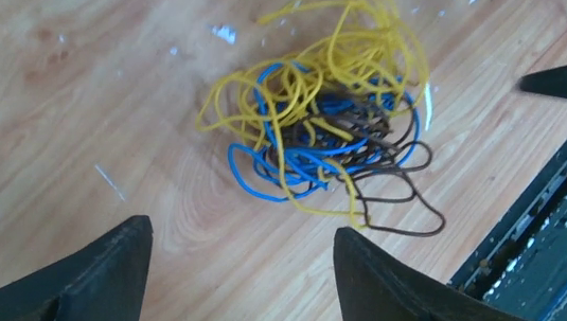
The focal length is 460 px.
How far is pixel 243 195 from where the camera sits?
0.812 ft

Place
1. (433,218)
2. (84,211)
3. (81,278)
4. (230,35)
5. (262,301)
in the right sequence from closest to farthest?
1. (81,278)
2. (84,211)
3. (230,35)
4. (262,301)
5. (433,218)

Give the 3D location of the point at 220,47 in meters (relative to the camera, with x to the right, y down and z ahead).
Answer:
(-0.032, -0.057, 0.231)

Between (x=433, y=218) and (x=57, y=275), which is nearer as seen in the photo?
(x=57, y=275)

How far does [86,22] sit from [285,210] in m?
0.141

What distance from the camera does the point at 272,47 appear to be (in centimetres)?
24.4

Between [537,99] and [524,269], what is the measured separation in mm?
128

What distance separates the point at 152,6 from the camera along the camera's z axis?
214mm

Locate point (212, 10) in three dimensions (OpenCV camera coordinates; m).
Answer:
(-0.036, -0.075, 0.227)

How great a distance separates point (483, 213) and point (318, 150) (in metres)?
0.170

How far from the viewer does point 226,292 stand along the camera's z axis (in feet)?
0.823

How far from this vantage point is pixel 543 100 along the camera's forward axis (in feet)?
1.121

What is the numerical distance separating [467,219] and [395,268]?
0.241 m

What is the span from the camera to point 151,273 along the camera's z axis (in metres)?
0.230

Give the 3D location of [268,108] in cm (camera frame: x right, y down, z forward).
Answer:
(-0.7, -2.4, 21.3)

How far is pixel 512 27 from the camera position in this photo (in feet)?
1.045

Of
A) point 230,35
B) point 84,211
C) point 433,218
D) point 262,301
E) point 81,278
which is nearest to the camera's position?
point 81,278

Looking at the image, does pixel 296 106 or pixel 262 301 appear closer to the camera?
pixel 296 106

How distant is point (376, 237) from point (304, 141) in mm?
103

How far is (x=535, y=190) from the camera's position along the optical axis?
35.6 centimetres

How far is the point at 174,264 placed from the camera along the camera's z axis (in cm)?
23.5

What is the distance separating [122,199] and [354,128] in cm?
11.9
